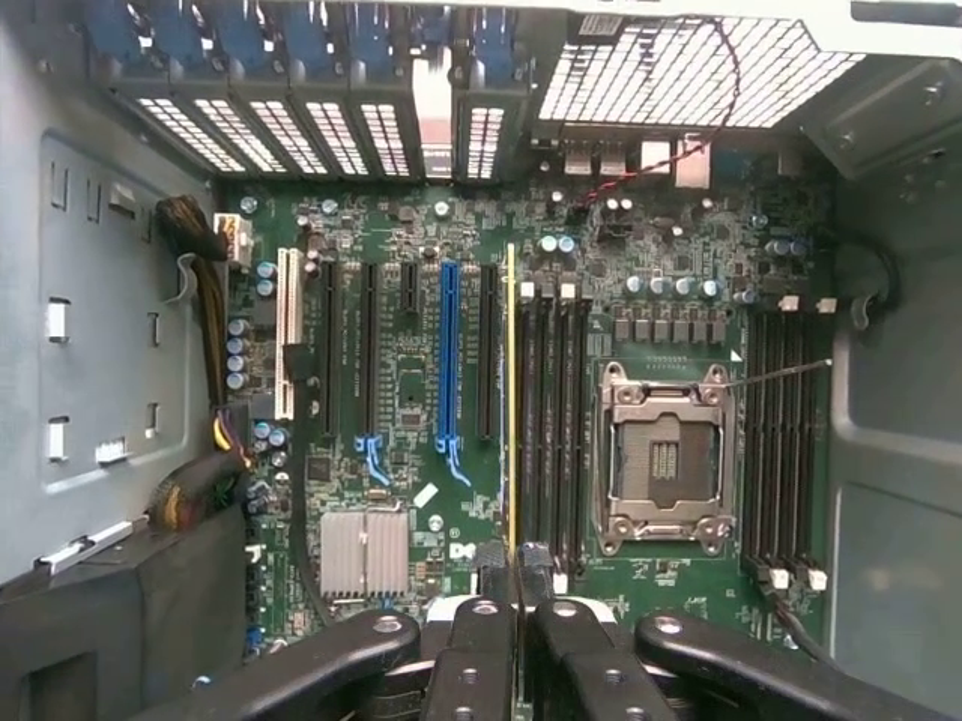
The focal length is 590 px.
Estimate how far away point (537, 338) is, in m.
0.311
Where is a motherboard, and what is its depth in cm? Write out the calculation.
Pixel: (532, 352)
Endpoints: (247, 405), (826, 398)
Size in the image = sqrt((826 - 247)^2 + (405 - 398)^2) = 579 px
True size ≈ 30.9 cm
Distance = focal length * true size / size in the image = 590 * 30.9 / 579 = 31.5 cm
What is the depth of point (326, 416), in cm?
30.0
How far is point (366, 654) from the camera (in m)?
0.091
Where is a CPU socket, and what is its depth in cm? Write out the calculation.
Pixel: (663, 461)
Endpoints: (662, 539), (665, 381)
Size in the image = sqrt((665 - 662)^2 + (539 - 381)^2) = 158 px
True size ≈ 8.4 cm
Distance = focal length * true size / size in the image = 590 * 8.4 / 158 = 31.4 cm
